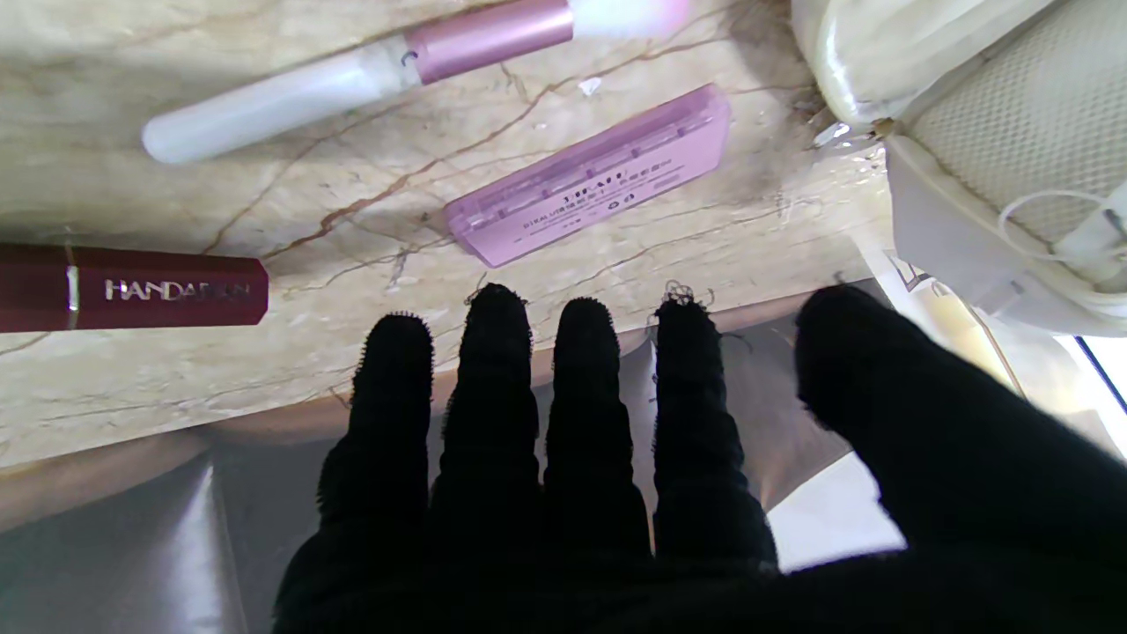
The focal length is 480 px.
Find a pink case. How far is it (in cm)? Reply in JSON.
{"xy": [639, 159], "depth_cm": 19.7}
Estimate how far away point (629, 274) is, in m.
0.36
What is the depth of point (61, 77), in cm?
10.1
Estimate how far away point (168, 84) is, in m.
0.11
